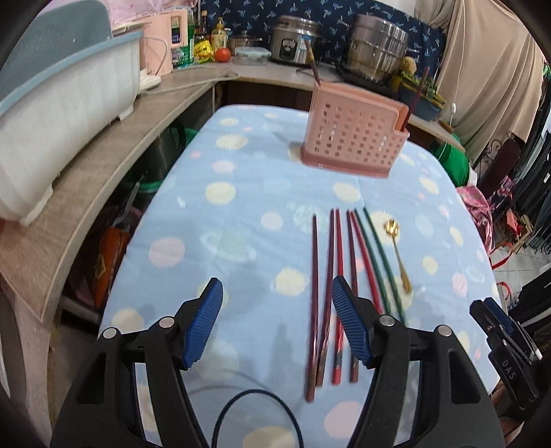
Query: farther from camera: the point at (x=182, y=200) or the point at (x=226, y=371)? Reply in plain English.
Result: In terms of distance to the camera, between the point at (x=182, y=200) and the point at (x=226, y=371) the larger belongs to the point at (x=182, y=200).
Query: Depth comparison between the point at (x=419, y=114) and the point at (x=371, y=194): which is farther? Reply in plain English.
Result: For the point at (x=419, y=114) versus the point at (x=371, y=194), the deeper object is the point at (x=419, y=114).
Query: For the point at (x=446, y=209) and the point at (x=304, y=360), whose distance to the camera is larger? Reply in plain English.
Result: Comparing the point at (x=446, y=209) with the point at (x=304, y=360), the object at greater depth is the point at (x=446, y=209).
